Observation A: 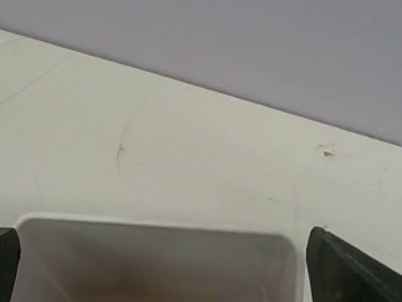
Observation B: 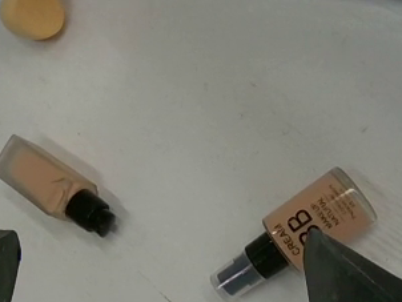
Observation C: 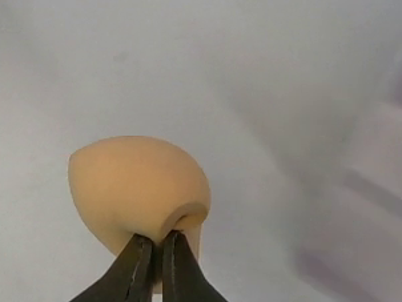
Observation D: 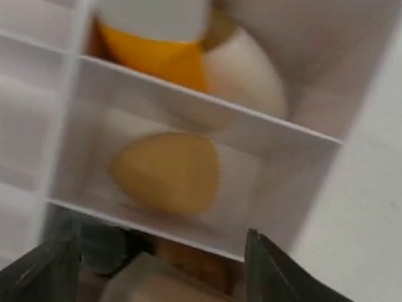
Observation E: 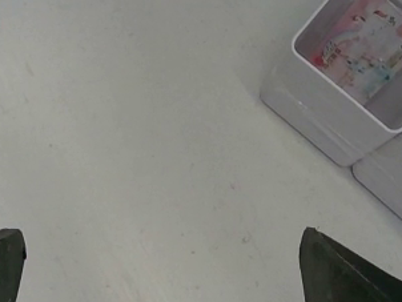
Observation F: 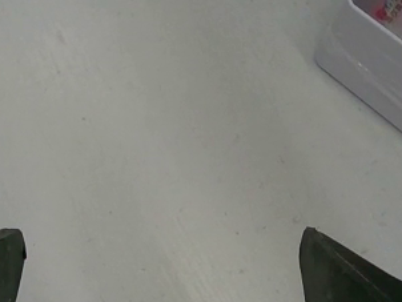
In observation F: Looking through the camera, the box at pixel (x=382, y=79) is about 33.3 cm away.
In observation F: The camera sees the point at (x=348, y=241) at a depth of 33.1 cm.
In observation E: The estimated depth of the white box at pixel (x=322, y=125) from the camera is 38.4 cm.
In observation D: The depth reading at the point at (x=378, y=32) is 17.7 cm.
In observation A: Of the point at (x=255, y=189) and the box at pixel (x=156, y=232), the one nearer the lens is the box at pixel (x=156, y=232).
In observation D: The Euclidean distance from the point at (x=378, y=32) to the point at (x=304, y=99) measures 7.4 cm.
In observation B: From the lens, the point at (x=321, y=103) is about 32.9 cm away.
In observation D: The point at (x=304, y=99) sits 24.9 cm from the camera.
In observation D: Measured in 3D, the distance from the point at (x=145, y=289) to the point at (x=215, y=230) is 9.4 cm.
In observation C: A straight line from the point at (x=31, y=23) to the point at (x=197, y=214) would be 24.6 cm long.
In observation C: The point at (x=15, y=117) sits 33.7 cm from the camera.
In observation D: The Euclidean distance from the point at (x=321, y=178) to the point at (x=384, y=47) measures 4.8 cm.
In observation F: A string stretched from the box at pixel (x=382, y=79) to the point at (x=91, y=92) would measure 18.7 cm.
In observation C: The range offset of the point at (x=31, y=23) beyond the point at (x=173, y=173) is 19.5 cm.
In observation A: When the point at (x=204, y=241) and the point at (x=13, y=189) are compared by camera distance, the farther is the point at (x=13, y=189).
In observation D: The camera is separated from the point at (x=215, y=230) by 28.1 cm.
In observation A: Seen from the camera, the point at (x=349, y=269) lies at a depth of 11.5 cm.
